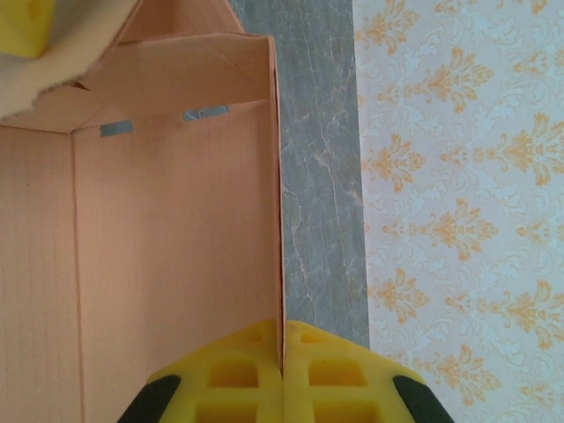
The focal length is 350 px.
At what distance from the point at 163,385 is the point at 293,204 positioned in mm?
222

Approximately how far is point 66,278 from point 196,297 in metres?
0.061

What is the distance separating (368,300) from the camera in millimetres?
391

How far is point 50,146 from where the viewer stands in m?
0.146

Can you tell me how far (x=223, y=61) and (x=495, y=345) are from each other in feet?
1.158

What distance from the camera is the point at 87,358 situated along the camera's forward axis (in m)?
0.158

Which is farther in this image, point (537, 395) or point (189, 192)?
point (537, 395)

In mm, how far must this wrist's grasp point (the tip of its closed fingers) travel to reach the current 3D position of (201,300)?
61

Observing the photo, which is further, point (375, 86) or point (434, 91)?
point (375, 86)

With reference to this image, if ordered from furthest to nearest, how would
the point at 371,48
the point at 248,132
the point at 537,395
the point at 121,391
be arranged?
the point at 371,48
the point at 537,395
the point at 121,391
the point at 248,132

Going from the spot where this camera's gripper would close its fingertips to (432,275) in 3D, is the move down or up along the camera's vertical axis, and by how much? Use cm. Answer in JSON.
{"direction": "down", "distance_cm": 3.3}

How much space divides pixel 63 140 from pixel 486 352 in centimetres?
37.7

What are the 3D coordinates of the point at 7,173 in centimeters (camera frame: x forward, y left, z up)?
(13.5, 11.0, 1.4)

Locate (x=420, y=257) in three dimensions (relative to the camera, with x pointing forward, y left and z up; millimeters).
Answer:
(355, -140, -51)

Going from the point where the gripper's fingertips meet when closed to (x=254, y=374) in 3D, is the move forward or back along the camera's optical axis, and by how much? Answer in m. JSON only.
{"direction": "back", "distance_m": 0.021}

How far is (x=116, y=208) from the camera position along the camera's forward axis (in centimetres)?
15.0

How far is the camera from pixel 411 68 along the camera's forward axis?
0.347 meters

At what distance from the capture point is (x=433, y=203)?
34.4cm

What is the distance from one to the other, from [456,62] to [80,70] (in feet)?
1.131

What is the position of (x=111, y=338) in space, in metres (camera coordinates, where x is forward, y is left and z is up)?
(0.156, 0.079, -0.059)

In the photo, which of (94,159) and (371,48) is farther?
(371,48)

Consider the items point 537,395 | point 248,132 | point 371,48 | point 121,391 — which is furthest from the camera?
point 371,48

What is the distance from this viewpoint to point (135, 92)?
11.4 centimetres

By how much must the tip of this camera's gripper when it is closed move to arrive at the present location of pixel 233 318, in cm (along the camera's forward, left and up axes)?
(4.6, 2.2, -0.9)

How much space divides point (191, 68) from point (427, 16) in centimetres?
32.4

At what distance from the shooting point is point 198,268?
14.3 cm

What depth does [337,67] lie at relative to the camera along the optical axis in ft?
1.119
